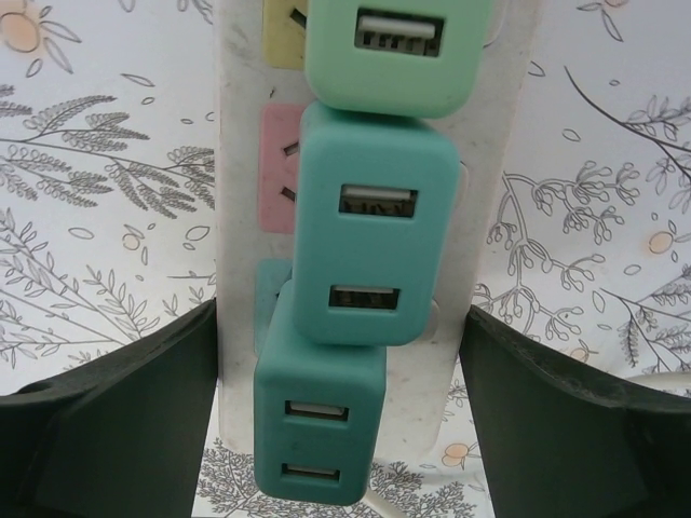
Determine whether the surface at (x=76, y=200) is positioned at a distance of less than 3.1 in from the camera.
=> No
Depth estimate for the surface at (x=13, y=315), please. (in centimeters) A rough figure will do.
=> 16 cm
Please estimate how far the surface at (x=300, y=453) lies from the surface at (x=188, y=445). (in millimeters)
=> 32 mm
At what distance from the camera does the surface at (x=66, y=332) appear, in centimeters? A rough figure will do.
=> 16 cm
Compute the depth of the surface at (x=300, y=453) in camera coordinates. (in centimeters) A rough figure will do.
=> 10 cm
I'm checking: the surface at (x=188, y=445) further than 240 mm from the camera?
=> No
